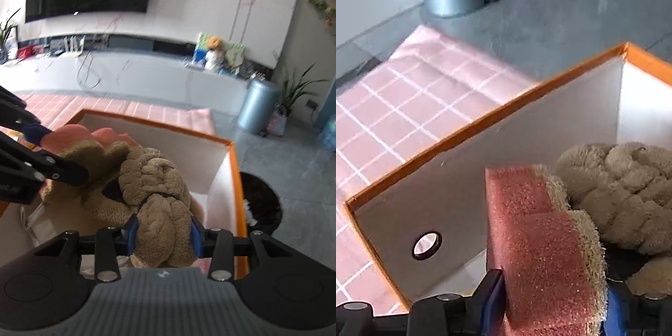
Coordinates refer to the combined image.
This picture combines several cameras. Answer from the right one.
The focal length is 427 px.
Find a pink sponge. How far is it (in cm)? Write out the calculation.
Location: (549, 283)
Edges: (505, 282), (606, 280)
Size in pixels = √((606 - 505)² + (282 - 280)²) = 101 px
Real size ≈ 2.8 cm
Distance = focal length · real size / size in pixels = 427 · 2.8 / 101 = 11.8 cm
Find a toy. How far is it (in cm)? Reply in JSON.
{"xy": [646, 197], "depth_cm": 19.8}
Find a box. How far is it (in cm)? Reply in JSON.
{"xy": [498, 117], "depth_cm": 22.8}
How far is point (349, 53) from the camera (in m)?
1.296
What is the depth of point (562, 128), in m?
0.272
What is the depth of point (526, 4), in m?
1.459
